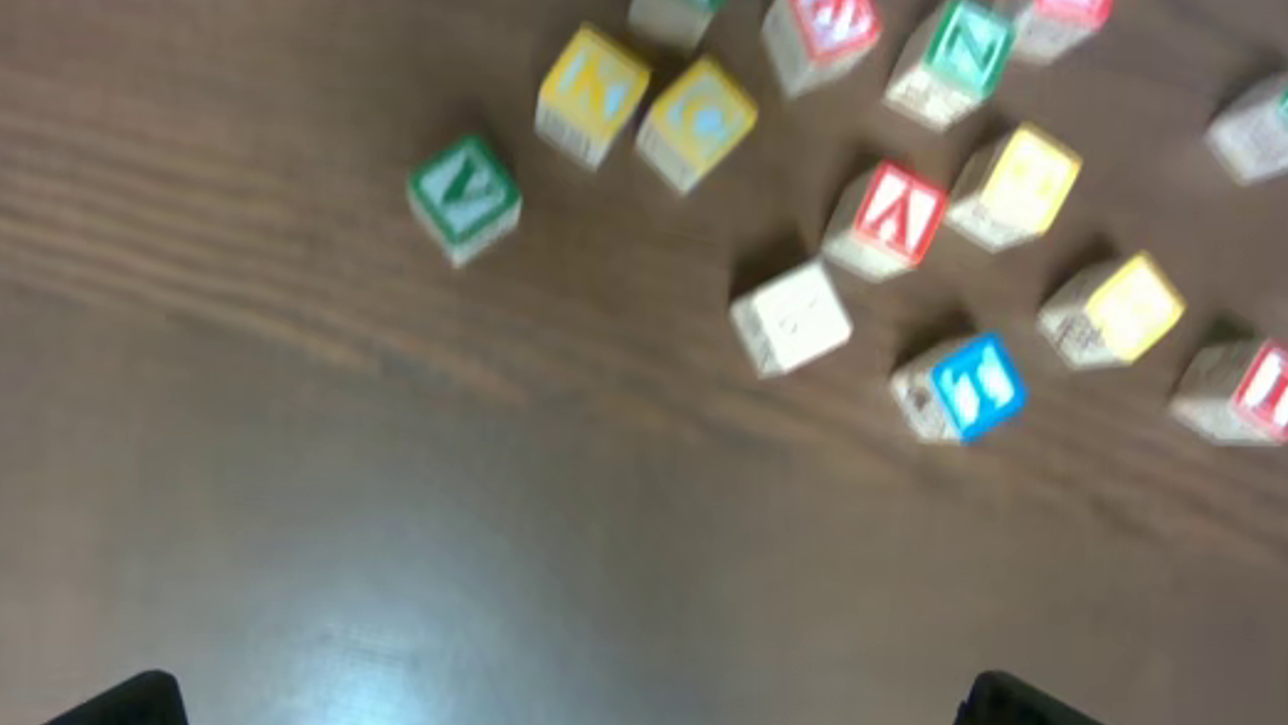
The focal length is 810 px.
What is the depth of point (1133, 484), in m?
0.338
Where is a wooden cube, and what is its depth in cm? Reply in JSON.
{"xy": [1247, 388], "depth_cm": 30.9}
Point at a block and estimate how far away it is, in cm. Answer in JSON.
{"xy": [595, 87], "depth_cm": 28.3}
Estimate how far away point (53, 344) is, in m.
0.294
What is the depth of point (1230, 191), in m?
0.341
